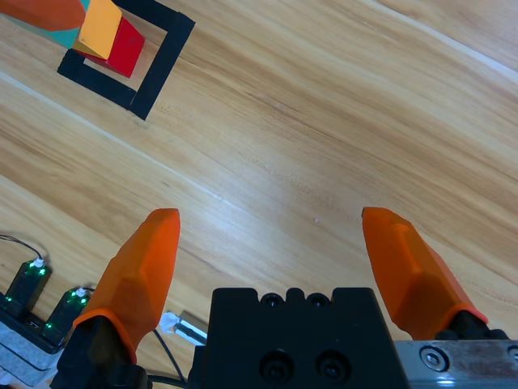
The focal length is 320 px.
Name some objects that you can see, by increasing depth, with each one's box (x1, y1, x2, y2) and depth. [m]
1. yellow block: [73, 0, 122, 59]; 0.235 m
2. red block: [79, 18, 145, 78]; 0.272 m

